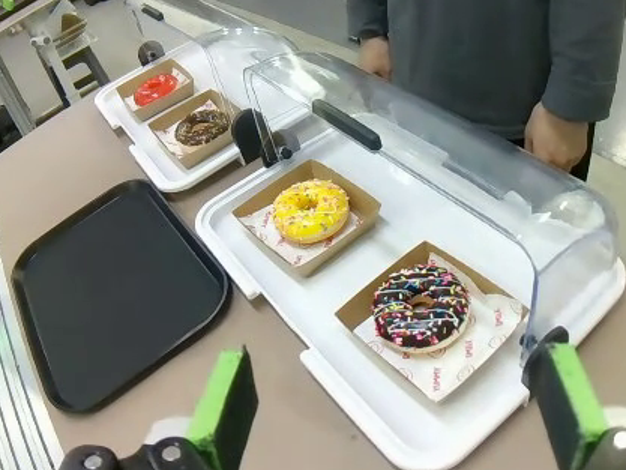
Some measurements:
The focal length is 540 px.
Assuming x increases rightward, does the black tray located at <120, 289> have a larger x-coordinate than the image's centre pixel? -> no
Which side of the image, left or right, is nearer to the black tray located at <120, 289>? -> left
